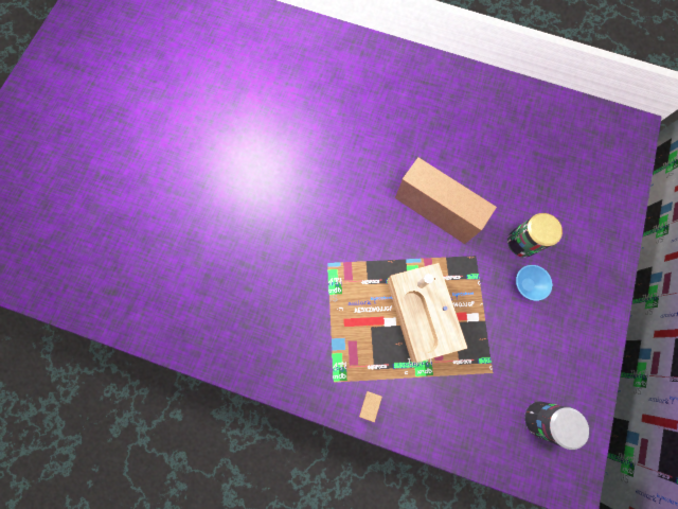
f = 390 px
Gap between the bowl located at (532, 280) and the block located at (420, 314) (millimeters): 165 millimetres
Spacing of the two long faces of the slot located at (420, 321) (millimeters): 49 millimetres
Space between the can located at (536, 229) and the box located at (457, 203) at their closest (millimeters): 75 millimetres
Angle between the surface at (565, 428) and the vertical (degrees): 90°
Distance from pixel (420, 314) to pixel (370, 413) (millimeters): 236 millimetres
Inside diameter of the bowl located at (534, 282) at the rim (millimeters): 76 millimetres
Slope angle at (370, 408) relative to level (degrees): 0°
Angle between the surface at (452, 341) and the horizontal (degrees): 0°
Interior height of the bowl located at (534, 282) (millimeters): 27 millimetres
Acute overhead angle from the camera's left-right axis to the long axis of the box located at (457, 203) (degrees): 35°
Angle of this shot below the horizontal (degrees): 76°
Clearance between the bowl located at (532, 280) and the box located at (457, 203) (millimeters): 131 millimetres
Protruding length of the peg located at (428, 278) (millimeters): 69 millimetres
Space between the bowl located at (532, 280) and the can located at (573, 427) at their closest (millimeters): 216 millimetres
